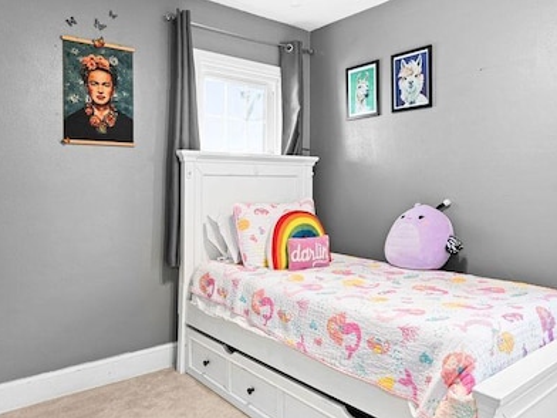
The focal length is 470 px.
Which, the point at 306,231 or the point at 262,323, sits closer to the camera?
the point at 262,323

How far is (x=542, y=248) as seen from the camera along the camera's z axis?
240 cm

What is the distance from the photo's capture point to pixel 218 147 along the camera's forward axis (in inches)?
136

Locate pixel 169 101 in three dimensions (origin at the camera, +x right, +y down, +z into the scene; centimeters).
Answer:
(-70, -70, 311)

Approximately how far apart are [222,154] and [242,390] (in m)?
1.47

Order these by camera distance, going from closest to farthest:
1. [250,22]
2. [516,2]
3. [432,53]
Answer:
1. [516,2]
2. [432,53]
3. [250,22]

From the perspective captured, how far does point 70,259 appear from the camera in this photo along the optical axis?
111 inches

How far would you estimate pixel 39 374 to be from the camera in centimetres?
273

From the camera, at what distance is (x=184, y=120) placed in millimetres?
3063

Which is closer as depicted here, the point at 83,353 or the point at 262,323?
the point at 262,323

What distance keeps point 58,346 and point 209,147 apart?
60.7 inches

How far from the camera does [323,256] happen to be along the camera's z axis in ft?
9.58

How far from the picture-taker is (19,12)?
259 centimetres

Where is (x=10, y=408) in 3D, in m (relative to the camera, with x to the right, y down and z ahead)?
(-1.39, 1.04, 2.63)

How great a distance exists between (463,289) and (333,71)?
207cm

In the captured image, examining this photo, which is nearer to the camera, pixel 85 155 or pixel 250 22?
pixel 85 155

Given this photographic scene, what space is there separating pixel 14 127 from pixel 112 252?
87cm

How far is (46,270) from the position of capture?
8.97 feet

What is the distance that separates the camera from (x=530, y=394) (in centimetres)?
161

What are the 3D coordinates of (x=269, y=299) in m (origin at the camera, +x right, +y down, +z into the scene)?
(-0.04, 0.44, 2.37)

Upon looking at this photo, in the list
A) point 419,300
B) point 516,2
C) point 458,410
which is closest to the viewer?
point 458,410

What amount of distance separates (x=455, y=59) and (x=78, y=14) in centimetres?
223

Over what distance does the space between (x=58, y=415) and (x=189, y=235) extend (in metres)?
1.18
